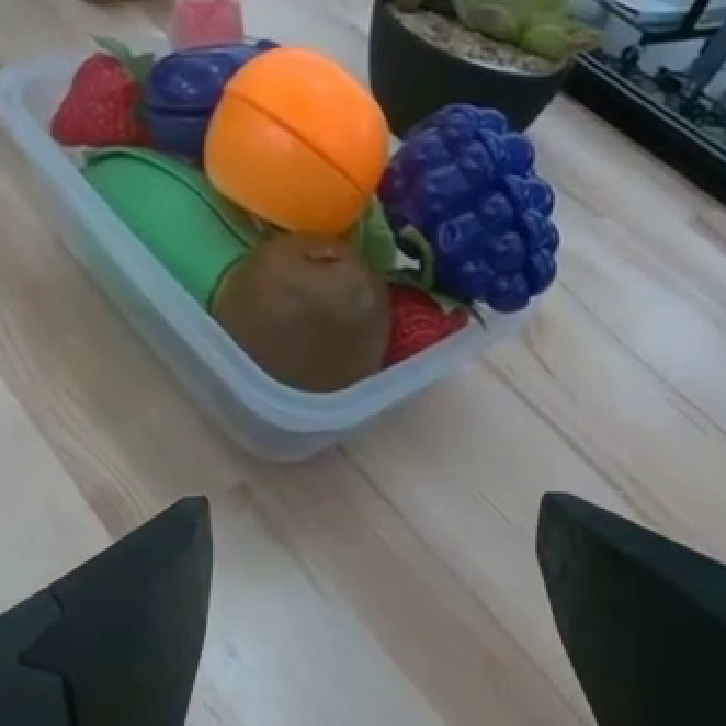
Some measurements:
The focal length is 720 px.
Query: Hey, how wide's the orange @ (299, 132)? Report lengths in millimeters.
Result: 49 mm
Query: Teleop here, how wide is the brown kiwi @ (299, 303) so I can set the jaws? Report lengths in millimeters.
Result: 46 mm
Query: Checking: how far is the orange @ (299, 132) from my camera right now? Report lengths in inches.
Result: 7.5 in
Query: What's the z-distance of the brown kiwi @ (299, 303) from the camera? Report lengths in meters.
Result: 0.185 m
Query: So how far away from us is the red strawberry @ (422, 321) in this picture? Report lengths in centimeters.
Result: 20.9 cm
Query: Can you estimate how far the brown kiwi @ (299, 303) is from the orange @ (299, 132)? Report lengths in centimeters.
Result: 4.6 cm
